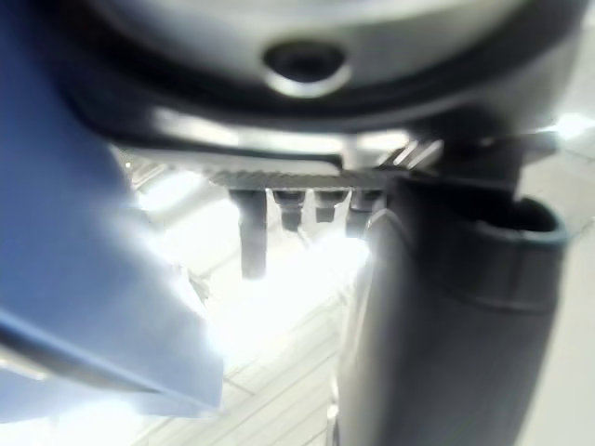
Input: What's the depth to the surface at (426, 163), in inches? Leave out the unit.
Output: 2.2
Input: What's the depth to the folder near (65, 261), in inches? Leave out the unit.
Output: 2.0
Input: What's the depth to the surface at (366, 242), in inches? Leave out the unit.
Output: 2.7
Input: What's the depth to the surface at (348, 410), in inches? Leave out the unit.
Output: 3.0
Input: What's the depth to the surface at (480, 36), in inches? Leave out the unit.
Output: 1.5
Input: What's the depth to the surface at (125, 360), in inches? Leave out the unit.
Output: 2.9
